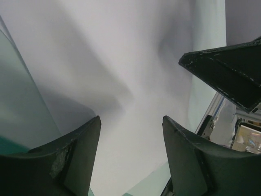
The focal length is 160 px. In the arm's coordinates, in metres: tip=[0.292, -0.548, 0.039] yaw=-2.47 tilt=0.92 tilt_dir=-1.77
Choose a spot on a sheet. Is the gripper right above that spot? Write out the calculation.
Sheet: at (122, 73)
Where the gripper would land: (117, 112)
Error right in the image ≈ 0.009 m
Error up in the image ≈ 0.039 m
Image right, in the arm's axes = (cos(yaw), sin(yaw)) = (cos(-2.47), sin(-2.47)) = (-0.783, -0.622)
Image up, in the arm's axes = (-sin(yaw), cos(yaw)) = (0.622, -0.783)
Move = error right · image right + error up · image up = 0.009 · (-0.783, -0.622) + 0.039 · (0.622, -0.783) = (0.017, -0.036) m
New position = tip + move = (0.292, -0.548) + (0.017, -0.036) = (0.309, -0.584) m
Distance to move = √(0.017² + (-0.036)²) = 0.040 m
Lined up (within 0.02 m)? 0.040 ≥ 0.02, so no
